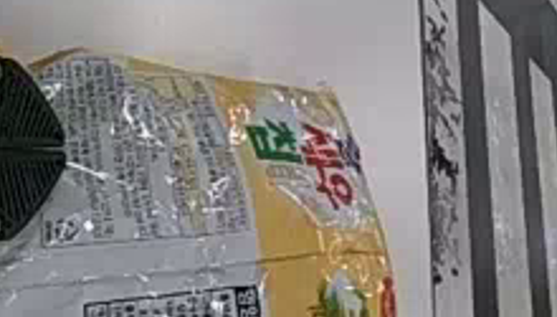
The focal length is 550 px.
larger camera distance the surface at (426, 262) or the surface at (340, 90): the surface at (426, 262)
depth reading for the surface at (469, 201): 2.69 metres
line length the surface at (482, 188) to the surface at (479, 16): 1.04 metres
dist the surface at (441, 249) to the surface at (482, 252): 0.47 metres
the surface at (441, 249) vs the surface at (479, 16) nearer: the surface at (441, 249)
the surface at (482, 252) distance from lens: 2.73 metres
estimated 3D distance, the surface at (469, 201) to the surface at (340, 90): 2.42 metres
